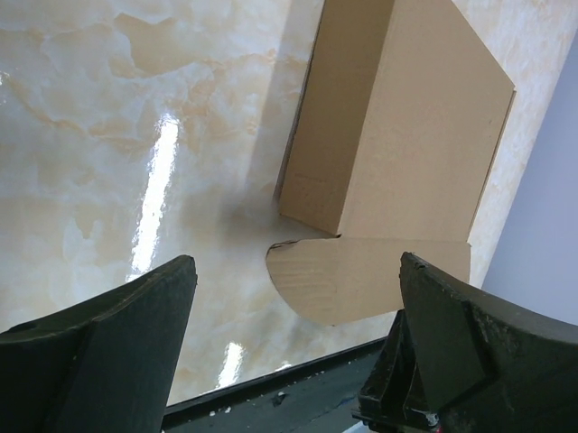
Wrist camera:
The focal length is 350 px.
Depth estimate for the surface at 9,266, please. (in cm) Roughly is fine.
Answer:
17 cm
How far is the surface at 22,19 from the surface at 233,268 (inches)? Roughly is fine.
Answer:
7 in
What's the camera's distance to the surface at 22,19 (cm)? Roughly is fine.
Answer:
15 cm
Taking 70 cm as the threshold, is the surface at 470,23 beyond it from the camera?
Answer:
no
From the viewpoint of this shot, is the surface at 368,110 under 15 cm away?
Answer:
no
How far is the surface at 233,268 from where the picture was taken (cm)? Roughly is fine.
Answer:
27 cm
